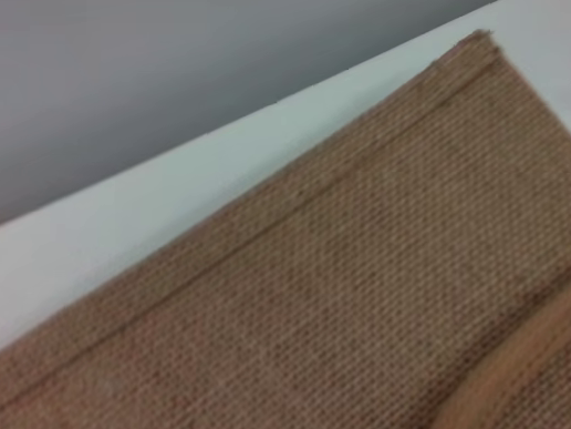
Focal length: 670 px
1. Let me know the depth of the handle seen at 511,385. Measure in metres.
I'd estimate 0.237 metres.
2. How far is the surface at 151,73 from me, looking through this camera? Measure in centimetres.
Its depth is about 29.4 centimetres.
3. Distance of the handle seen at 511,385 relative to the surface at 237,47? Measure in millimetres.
I'd say 183 millimetres.
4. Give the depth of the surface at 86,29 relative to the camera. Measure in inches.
I'd say 10.3 inches.
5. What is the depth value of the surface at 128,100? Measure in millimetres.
The surface at 128,100 sits about 298 millimetres away.
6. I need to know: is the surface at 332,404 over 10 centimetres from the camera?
Yes.
